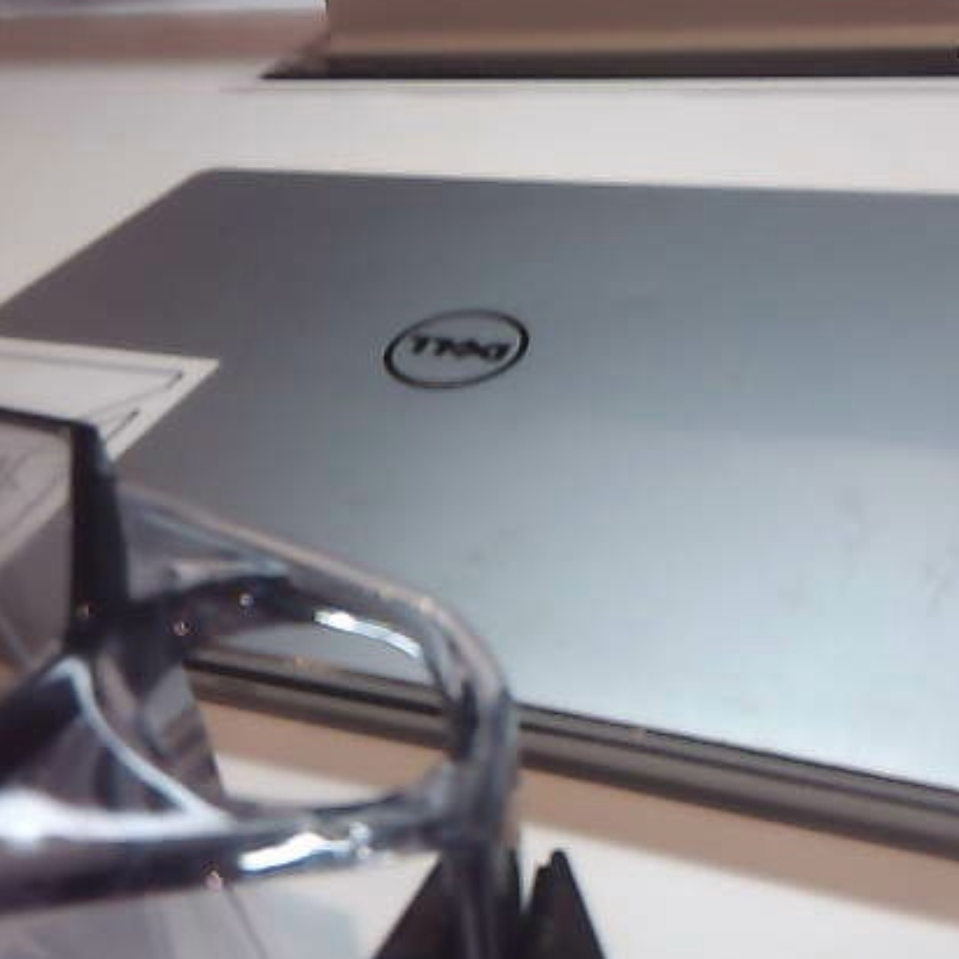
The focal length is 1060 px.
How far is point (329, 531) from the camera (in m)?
0.231
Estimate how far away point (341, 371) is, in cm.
28.5
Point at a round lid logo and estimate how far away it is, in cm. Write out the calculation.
Pixel: (455, 347)
Endpoints: (384, 358), (527, 340)
Size in pixels = sqrt((527 - 384)**2 + (358 - 340)**2) = 144 px
True size ~ 3.9 cm
Depth = focal length * true size / size in pixels = 1060 * 3.9 / 144 = 28.7 cm
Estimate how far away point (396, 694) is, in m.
0.199
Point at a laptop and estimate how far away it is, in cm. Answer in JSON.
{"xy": [739, 457], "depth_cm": 23.9}
